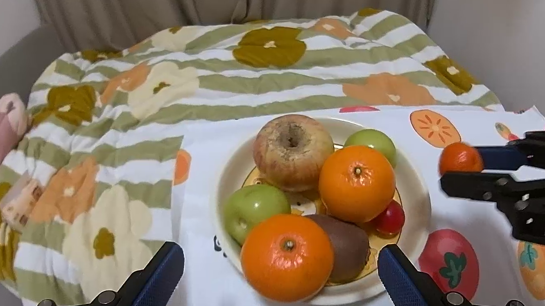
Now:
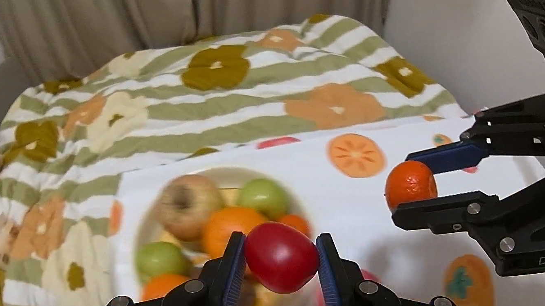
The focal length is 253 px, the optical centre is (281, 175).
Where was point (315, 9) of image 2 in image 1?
[363, 3]
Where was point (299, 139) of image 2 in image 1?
[378, 109]
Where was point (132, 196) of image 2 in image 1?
[201, 146]
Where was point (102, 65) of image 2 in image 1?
[145, 39]
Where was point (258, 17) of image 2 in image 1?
[308, 6]
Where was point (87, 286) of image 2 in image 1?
[116, 255]
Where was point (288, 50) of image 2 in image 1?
[340, 38]
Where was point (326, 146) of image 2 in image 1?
[410, 117]
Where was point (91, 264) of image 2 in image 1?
[124, 231]
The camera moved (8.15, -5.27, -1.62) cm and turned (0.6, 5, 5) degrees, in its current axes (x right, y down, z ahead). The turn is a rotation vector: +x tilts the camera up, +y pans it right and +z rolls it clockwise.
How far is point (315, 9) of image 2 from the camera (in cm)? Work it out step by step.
Same point in image 1: (363, 3)
Lens distortion: too large to triangulate
Estimated depth ≈ 111.5 cm
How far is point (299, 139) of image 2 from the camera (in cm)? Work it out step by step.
Same point in image 1: (378, 109)
Lens distortion: too large to triangulate
Estimated depth ≈ 37.6 cm
